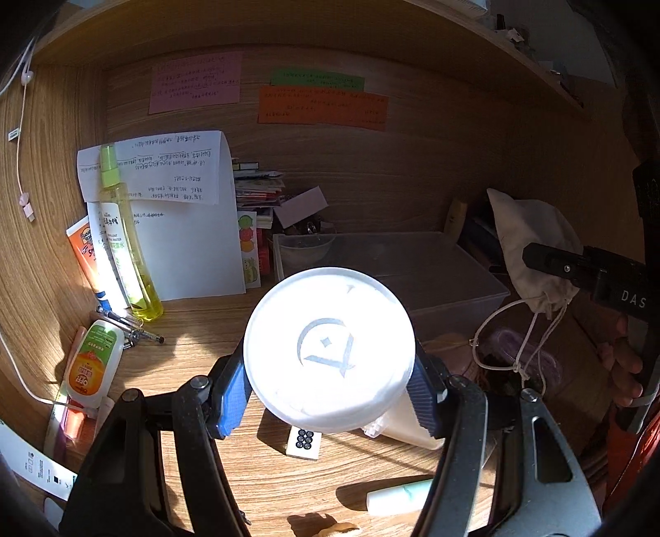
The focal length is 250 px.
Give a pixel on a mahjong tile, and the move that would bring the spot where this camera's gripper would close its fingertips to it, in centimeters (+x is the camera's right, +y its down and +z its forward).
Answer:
(304, 444), offset (-1.9, 9.9, 2.7)

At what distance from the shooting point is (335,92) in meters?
0.325

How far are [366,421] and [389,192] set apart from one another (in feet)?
1.402

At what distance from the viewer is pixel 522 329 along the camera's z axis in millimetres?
289

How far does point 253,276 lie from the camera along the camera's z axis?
33.2cm

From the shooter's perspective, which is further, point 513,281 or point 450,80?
point 450,80

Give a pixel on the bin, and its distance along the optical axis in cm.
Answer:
(454, 280), 32.9 cm

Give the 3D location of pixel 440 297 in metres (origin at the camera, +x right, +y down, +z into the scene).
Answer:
(0.149, 0.040, 0.317)

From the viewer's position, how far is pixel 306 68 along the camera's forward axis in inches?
11.53

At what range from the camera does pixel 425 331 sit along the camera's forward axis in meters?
0.229

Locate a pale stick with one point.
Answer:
(401, 496)

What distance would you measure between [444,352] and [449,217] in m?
0.359

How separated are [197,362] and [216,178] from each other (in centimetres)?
18.4

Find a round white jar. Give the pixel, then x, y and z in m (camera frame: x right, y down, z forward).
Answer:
[330, 348], at (0.000, 0.029, 0.087)

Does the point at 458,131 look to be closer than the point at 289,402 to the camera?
No

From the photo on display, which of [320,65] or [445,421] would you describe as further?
[320,65]

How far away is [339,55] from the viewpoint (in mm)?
289

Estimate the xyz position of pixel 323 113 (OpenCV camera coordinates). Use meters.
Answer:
(-0.009, -0.237, 0.342)

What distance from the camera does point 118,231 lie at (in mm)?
195

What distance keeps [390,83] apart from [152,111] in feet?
1.252

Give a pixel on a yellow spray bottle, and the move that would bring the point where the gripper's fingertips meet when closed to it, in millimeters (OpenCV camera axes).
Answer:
(123, 244), offset (-221, -59, 75)

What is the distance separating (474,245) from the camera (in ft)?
1.477
